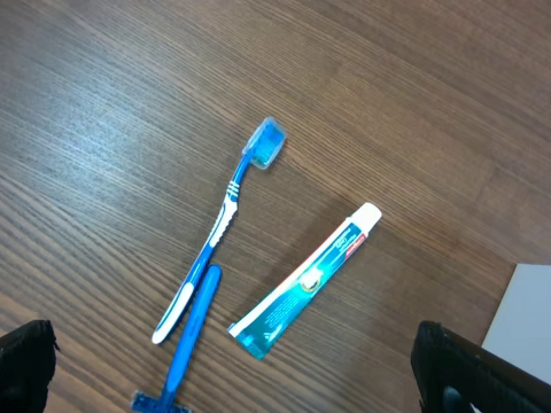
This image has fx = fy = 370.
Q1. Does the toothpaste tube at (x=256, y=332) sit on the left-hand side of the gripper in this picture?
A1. Nope

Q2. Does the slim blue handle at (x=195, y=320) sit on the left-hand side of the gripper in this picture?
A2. Yep

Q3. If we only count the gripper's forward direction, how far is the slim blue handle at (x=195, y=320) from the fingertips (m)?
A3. 0.130

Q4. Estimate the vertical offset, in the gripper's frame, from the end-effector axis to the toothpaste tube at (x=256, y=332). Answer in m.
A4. down 0.130

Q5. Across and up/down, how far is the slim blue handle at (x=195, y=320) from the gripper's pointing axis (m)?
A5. left 0.028 and down 0.115

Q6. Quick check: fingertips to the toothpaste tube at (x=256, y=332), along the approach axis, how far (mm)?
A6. 135

